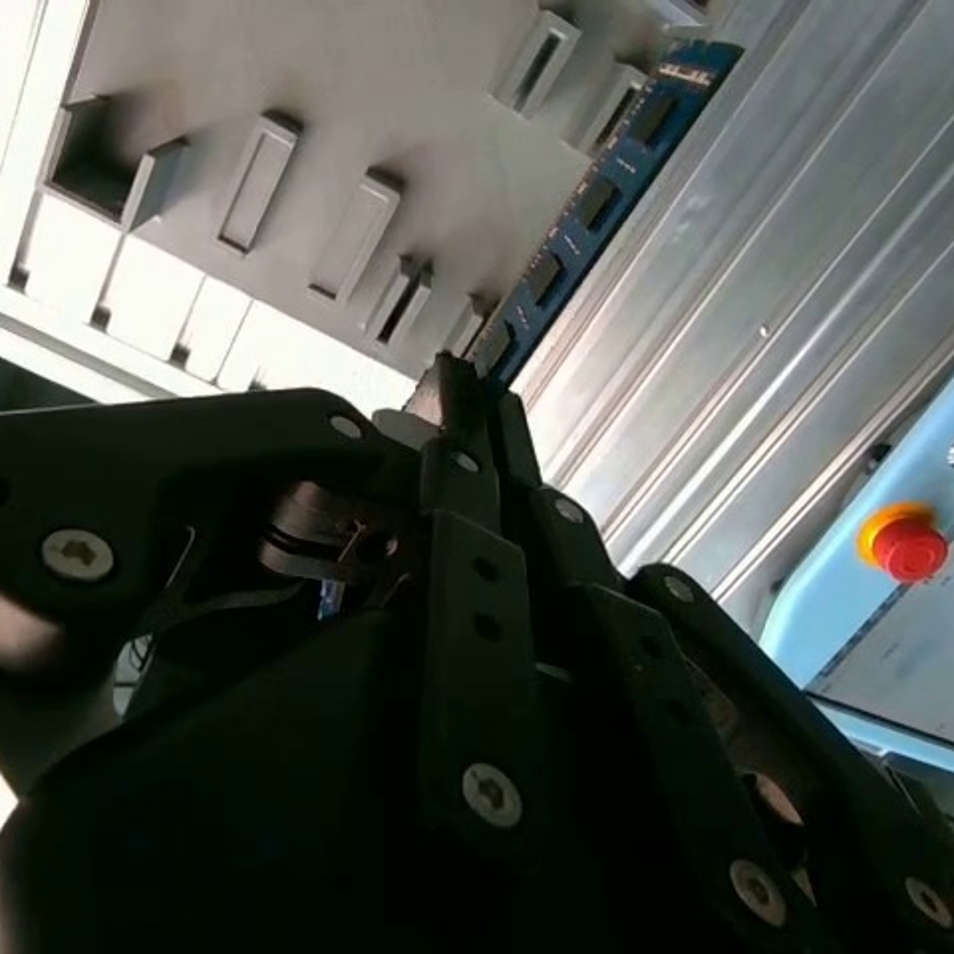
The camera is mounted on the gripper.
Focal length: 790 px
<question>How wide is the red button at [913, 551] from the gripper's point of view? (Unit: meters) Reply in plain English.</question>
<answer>The red button at [913, 551] is roughly 0.03 m across.</answer>
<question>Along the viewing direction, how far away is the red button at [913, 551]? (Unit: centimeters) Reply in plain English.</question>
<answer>The z-distance from the camera to the red button at [913, 551] is 35 cm.</answer>
